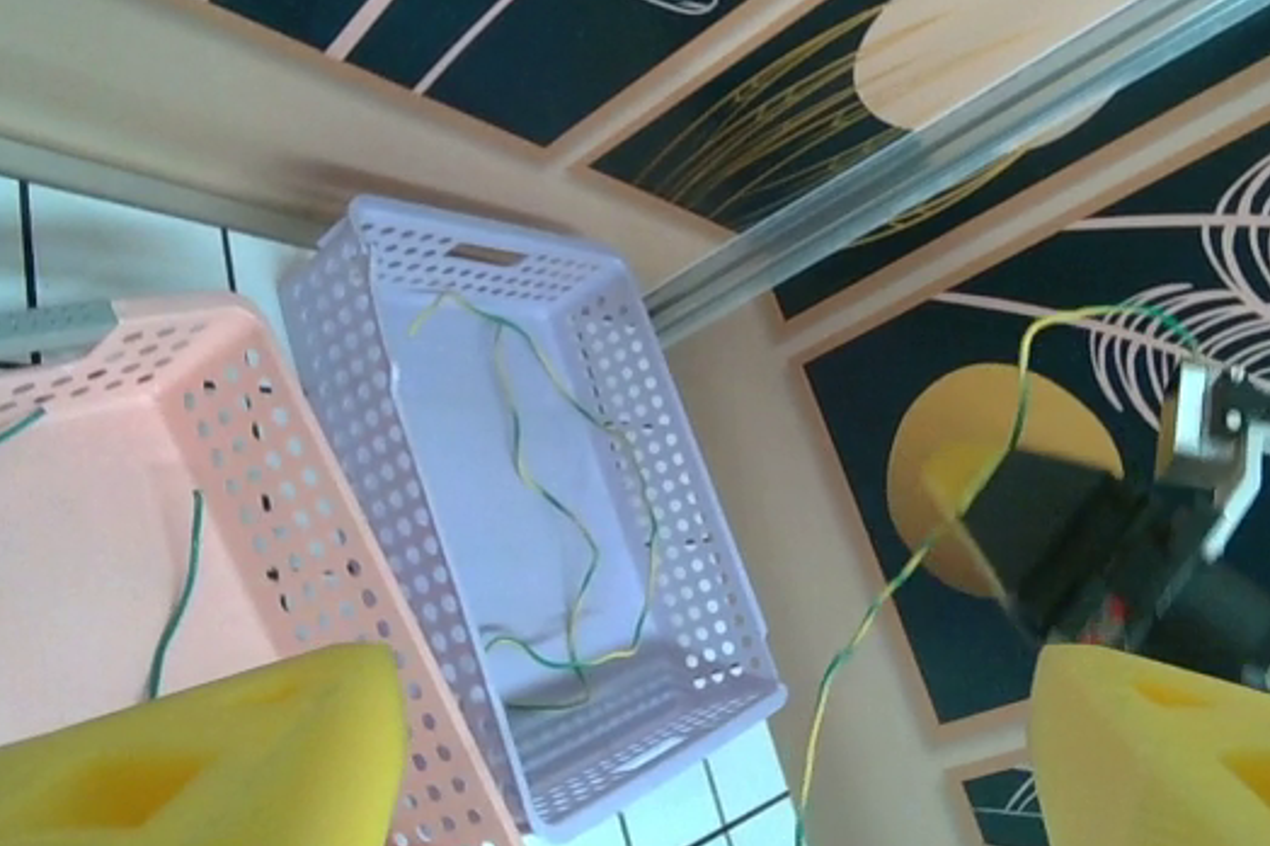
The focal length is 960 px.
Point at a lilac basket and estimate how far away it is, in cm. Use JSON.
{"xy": [490, 563], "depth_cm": 57.9}
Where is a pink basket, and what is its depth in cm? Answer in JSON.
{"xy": [64, 529], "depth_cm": 39.2}
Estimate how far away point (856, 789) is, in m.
0.758
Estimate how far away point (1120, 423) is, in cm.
69.2
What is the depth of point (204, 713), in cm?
7.6
